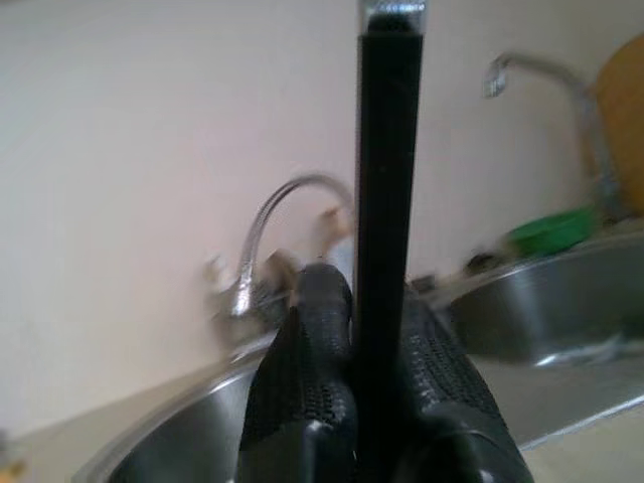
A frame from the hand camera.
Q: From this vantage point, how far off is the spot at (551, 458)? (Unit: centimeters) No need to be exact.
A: Depth: 22 cm.
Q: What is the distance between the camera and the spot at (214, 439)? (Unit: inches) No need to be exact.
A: Approximately 22 in.
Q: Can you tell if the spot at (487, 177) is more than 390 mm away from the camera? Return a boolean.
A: True
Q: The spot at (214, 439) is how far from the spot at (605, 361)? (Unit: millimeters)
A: About 571 mm, straight-line.
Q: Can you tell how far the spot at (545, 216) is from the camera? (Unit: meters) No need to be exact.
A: Approximately 0.79 m.
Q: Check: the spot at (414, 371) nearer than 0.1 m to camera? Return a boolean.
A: True
